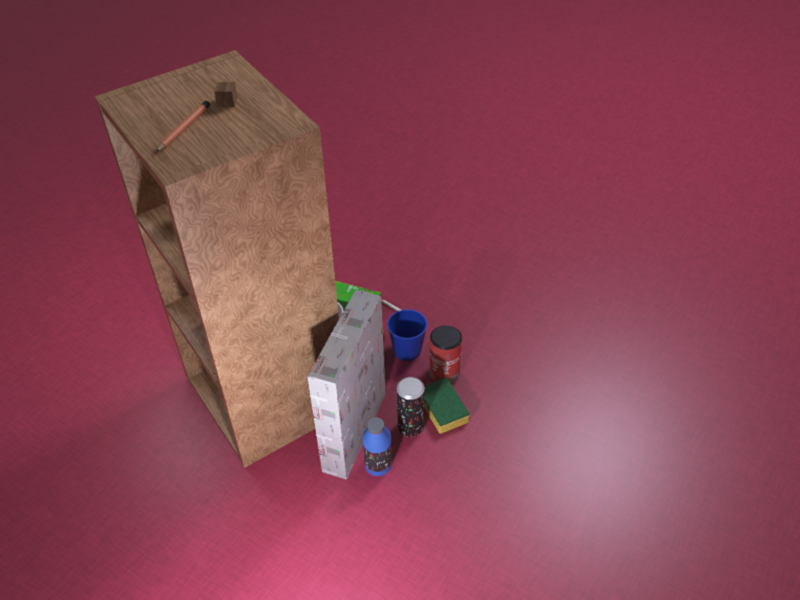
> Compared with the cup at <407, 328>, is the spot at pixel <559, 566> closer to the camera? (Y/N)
Y.
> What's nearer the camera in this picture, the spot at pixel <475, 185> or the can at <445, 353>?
can at <445, 353>
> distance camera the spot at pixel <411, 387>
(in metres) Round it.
1.5
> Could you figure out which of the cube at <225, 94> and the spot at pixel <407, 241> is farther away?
spot at pixel <407, 241>
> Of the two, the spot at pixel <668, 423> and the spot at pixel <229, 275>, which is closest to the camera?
spot at pixel <229, 275>
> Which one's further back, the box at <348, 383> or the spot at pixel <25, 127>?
spot at pixel <25, 127>
